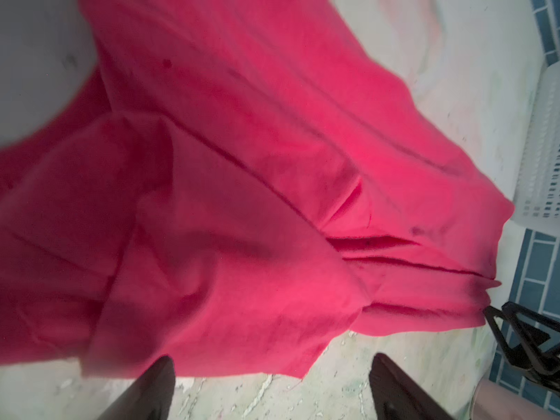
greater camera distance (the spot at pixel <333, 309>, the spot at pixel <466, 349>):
the spot at pixel <466, 349>
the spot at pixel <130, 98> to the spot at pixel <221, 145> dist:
0.042 m
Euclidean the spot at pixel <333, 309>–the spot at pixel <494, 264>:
0.413 m
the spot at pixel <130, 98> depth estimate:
0.100 m
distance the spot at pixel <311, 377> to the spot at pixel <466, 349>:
0.410 m
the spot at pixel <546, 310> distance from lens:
0.571 m
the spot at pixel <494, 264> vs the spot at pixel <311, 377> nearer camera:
the spot at pixel <311, 377>
